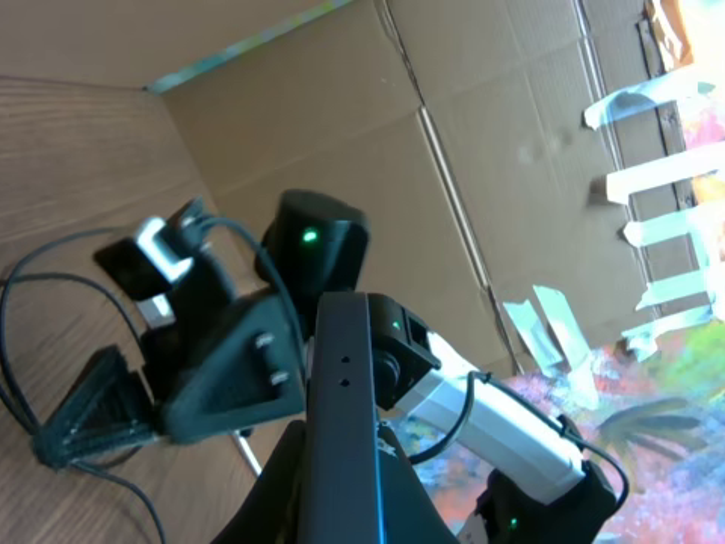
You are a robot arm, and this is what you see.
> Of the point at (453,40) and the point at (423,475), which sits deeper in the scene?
point at (423,475)
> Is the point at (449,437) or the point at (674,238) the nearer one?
point at (449,437)
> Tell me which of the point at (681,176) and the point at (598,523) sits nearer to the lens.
point at (598,523)
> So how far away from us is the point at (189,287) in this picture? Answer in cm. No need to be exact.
29
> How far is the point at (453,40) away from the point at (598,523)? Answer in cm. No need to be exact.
77
